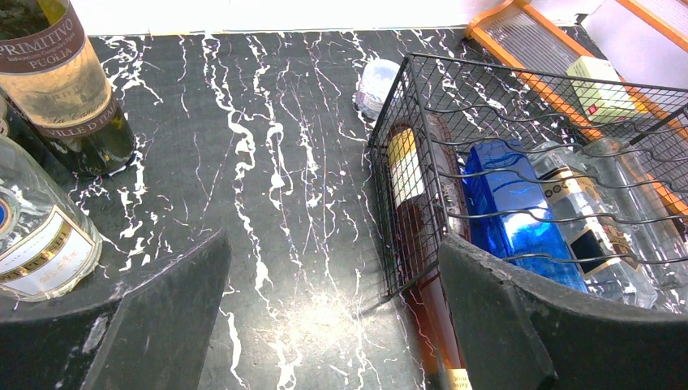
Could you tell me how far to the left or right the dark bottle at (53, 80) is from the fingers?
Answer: Left by 205 mm
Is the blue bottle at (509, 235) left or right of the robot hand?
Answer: Right
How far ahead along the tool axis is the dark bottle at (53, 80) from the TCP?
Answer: 146 mm
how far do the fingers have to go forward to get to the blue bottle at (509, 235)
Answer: 118 mm
